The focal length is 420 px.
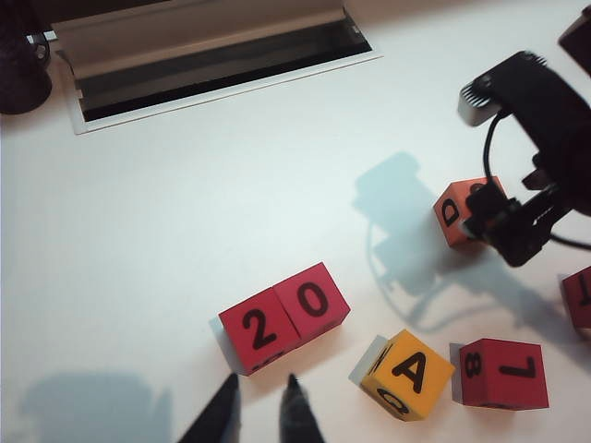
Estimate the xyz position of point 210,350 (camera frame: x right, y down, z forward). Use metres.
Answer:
(-0.085, 0.117, 0.383)

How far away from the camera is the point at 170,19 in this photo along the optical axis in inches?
20.31

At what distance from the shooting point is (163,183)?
1.494ft

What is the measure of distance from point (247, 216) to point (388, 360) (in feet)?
0.67

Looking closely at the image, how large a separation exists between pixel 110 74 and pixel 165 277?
0.913 feet

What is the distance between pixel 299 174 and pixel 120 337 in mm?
245

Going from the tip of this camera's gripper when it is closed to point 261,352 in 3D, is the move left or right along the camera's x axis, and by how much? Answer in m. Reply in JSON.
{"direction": "left", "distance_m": 0.024}

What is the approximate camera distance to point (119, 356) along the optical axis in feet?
1.23

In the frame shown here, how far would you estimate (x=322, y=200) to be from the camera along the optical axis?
463 mm

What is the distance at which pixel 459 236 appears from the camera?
432 mm

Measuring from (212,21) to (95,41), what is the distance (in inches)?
5.63

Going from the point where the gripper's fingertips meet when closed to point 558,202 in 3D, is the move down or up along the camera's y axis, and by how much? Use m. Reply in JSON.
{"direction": "up", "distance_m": 0.052}

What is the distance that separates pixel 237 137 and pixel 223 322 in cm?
23.4

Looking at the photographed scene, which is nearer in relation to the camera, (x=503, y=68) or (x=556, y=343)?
(x=503, y=68)

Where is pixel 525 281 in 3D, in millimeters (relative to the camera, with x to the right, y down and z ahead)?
(232, 62, 441)

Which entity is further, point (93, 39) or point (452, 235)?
point (93, 39)

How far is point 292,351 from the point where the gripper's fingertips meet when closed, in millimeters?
304

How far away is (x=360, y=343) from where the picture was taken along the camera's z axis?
0.40m

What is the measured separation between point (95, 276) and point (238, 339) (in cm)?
16.6

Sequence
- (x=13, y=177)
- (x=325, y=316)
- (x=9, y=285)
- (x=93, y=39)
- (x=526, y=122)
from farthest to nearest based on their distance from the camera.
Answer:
(x=93, y=39) → (x=13, y=177) → (x=9, y=285) → (x=325, y=316) → (x=526, y=122)

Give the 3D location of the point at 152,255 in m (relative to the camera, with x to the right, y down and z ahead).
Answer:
(-0.150, 0.033, 0.418)

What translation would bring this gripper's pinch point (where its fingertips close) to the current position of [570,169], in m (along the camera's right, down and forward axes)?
(0.181, -0.072, 0.177)

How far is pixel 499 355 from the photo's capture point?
1.160 ft

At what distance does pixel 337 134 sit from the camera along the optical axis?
50.6 cm

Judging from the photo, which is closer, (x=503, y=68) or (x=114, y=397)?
(x=503, y=68)

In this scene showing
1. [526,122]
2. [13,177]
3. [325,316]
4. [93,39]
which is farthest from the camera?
[93,39]

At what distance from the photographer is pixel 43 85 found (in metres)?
0.48
